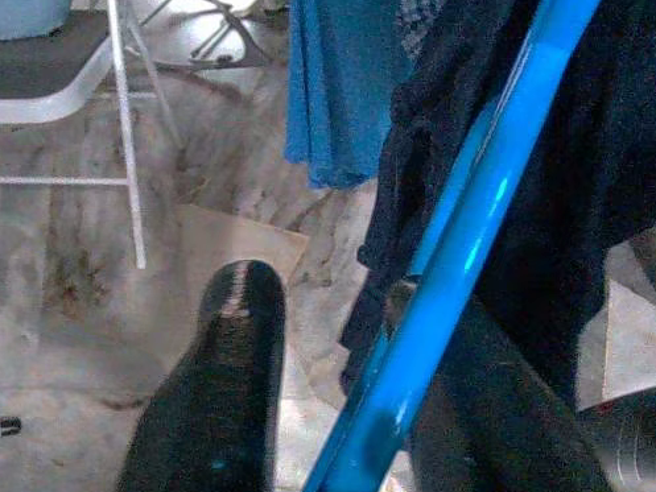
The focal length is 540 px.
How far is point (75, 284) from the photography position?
1.09 meters

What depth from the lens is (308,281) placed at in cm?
111.2

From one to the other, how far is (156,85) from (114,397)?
708mm

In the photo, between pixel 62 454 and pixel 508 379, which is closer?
pixel 508 379

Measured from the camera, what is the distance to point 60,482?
835mm

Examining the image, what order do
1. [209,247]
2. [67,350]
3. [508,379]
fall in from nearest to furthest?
[508,379]
[67,350]
[209,247]

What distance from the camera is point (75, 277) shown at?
1.10 m

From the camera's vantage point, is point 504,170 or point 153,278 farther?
point 153,278

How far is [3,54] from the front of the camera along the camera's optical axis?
36.99 inches

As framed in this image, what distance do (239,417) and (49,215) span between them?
52.64 inches

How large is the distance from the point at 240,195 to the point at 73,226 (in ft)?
1.29

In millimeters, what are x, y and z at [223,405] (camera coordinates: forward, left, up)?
(59, 12, -18)

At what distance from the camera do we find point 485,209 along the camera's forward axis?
0.246 feet

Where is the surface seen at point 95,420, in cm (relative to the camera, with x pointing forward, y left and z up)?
(90.0, 40.7, -30.6)

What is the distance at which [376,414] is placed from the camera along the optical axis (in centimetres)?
6.7

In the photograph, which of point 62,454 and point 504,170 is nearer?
point 504,170

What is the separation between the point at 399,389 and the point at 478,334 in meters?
0.01

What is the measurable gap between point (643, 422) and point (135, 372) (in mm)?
840

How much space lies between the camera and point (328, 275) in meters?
1.12

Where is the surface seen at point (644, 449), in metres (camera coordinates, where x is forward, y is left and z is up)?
(0.330, -0.193, -0.125)

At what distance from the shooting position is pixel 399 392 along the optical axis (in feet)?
0.22

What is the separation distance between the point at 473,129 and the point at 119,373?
0.96m

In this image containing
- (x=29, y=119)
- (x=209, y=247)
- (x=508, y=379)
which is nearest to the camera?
(x=508, y=379)
